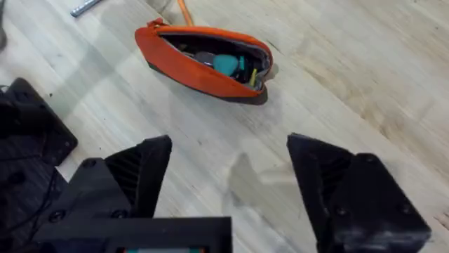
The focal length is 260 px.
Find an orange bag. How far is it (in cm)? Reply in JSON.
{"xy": [170, 44], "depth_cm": 37.8}
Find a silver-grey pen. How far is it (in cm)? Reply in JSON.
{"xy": [78, 10], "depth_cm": 51.9}
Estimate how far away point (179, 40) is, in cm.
41.5
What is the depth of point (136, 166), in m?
0.148
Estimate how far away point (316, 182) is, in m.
0.134
